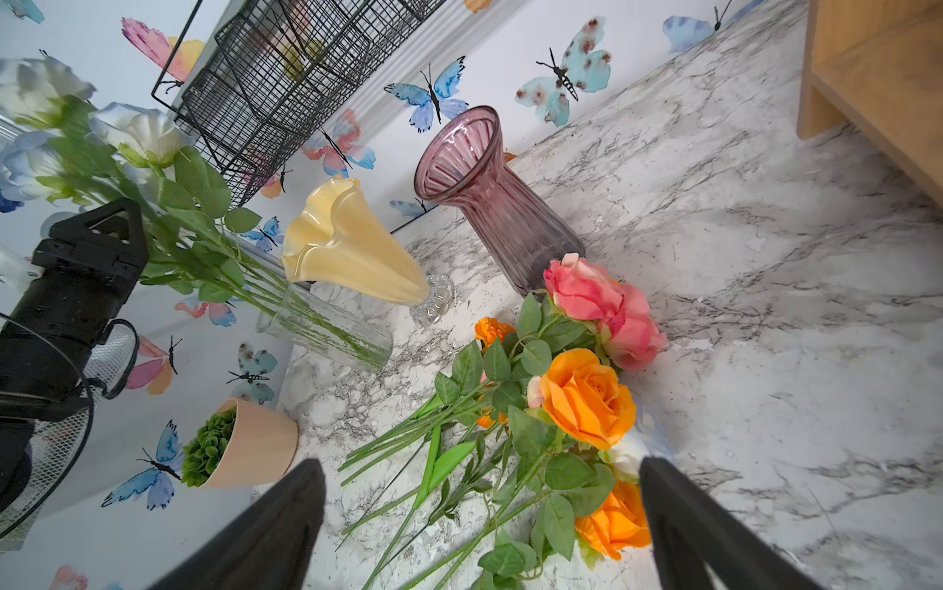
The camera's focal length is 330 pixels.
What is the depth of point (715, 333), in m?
0.31
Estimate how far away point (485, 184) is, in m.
0.28
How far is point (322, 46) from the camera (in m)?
0.49
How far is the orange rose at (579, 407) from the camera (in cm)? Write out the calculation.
Actual size ≈ 6.3 cm
Edge pixels: (561, 429), (613, 369)
Apparent size = sqrt((613 - 561)^2 + (429 - 369)^2) = 79 px
Depth = focal length * actual size / apparent size = 330 * 6.3 / 79 = 26.3 cm
